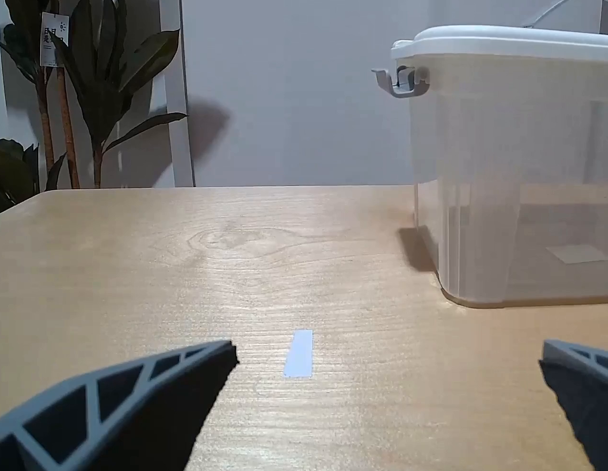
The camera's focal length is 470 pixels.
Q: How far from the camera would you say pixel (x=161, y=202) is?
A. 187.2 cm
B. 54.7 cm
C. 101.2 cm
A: B. 54.7 cm
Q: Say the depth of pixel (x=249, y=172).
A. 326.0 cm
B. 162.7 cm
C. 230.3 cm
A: B. 162.7 cm
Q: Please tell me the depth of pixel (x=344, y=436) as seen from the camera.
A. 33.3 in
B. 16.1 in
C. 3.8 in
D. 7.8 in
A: D. 7.8 in
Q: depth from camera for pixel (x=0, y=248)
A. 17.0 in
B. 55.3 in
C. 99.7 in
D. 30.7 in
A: A. 17.0 in
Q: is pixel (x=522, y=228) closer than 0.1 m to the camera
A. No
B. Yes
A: A. No
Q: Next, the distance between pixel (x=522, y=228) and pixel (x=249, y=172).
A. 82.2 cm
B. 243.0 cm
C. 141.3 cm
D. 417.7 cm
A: C. 141.3 cm
